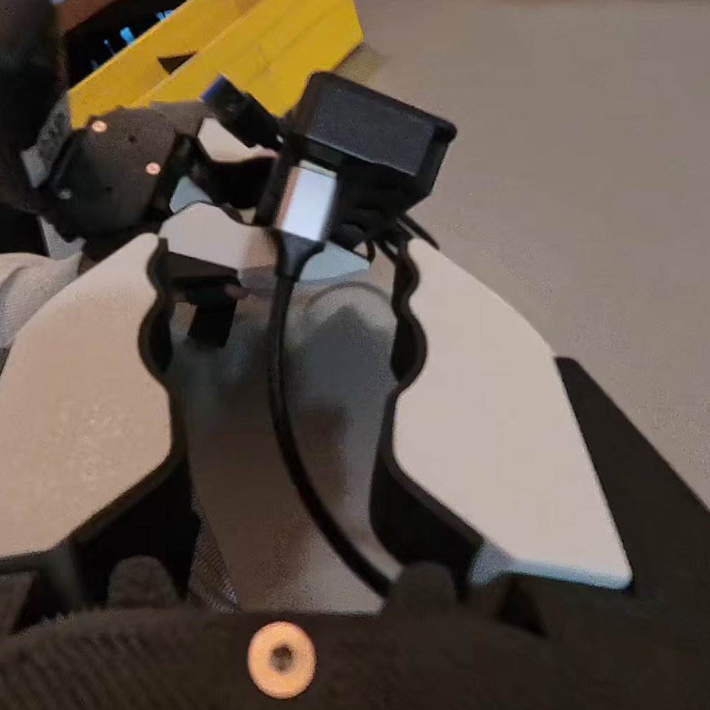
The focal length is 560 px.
1. Looking at this photo, what's the depth of the yellow bin at (253, 32)?
The depth is 18.0 inches.
2. How much farther into the scene does the point at (611, 212) lie than the point at (130, 134)?
1.9 inches farther.
3. How far into the scene is the point at (422, 463), counting from the camera?
3.1 inches, roughly.
4. Measure how far the silver plug at (304, 201) and the hub at (369, 140) are from each other.
roughly 1.0 inches
